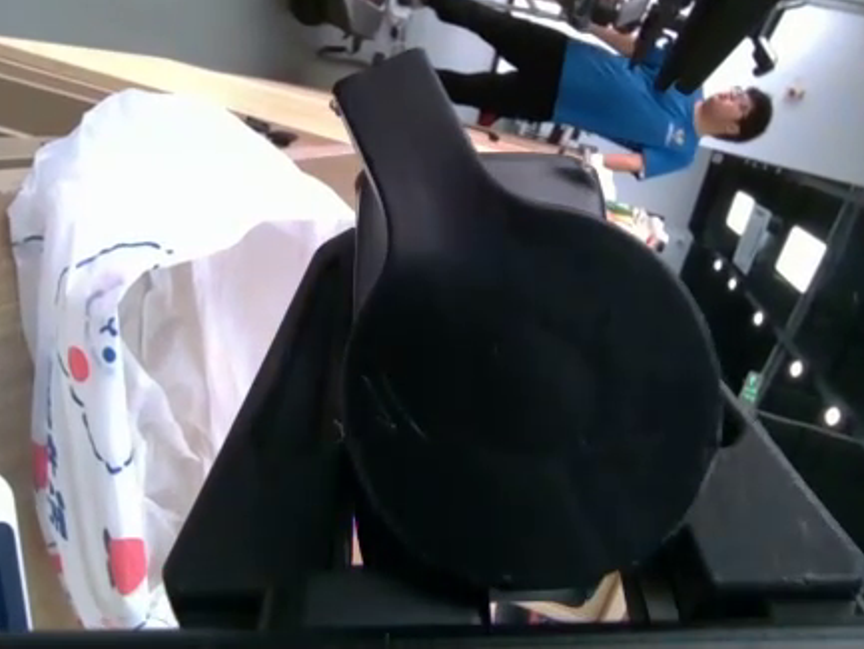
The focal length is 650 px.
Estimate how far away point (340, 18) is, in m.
1.804
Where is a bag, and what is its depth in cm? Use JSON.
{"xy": [170, 218], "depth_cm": 26.8}
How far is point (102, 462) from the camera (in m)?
0.247
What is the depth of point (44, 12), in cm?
110.5
